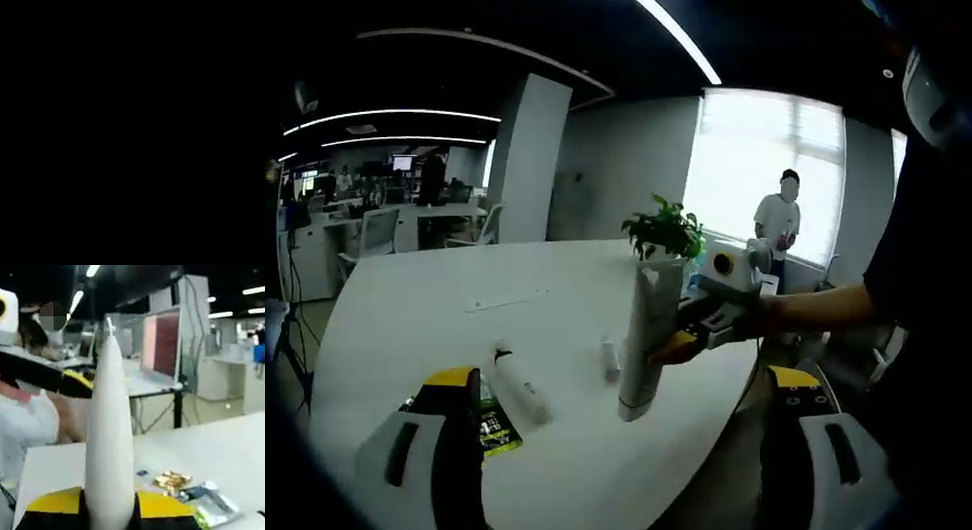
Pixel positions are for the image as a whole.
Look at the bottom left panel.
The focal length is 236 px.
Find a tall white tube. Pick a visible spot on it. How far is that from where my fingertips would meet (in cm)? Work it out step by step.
Where the fingertips would meet: pixel (132, 477), depth ≈ 12.8 cm
Tall white tube: pixel (109, 429), depth ≈ 9.7 cm
Forward = object depth − fingertip depth = 9.7 − 12.8 = -3.1 cm
Right of the fingertips ≈ -1.3 cm
Down from the fingertips ≈ -3.6 cm
Total distance = √(forward² + right² + down²) = √((-3.1)² + (-1.3)² + (-3.6)²) = 4.9 cm
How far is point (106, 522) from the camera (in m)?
0.085
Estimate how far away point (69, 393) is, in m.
0.253
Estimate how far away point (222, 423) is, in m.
0.724
